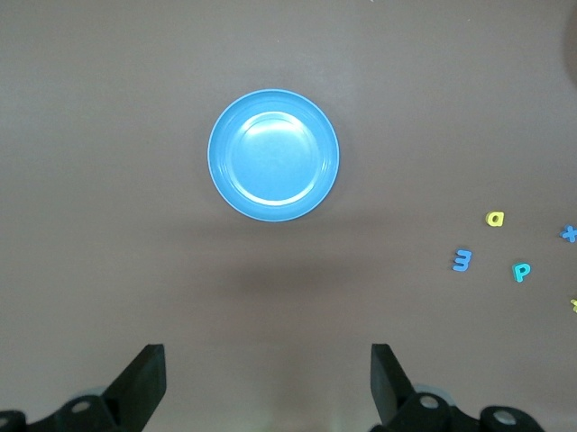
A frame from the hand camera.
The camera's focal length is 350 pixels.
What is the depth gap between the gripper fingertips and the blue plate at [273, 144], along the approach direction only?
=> 389 millimeters.
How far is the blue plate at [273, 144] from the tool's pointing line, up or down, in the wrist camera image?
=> 145 millimeters up.
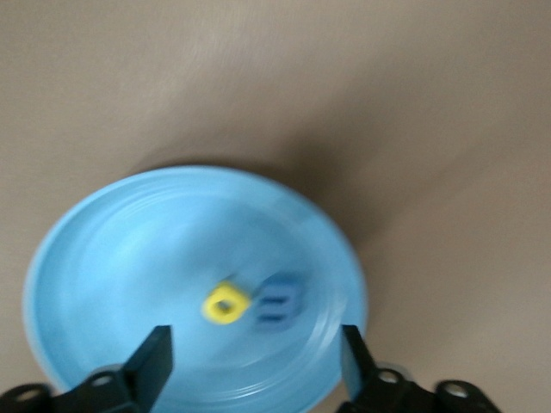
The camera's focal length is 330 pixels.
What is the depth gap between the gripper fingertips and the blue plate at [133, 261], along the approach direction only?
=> 42 millimeters.
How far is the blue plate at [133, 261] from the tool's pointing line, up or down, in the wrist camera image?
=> 27 millimeters up.
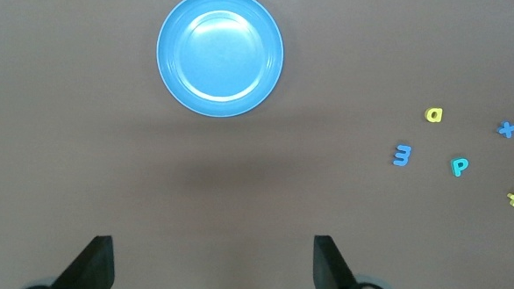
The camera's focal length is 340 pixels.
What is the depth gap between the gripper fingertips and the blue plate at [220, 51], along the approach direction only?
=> 395 millimeters.
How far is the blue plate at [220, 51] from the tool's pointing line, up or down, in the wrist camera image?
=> 129 millimeters up.
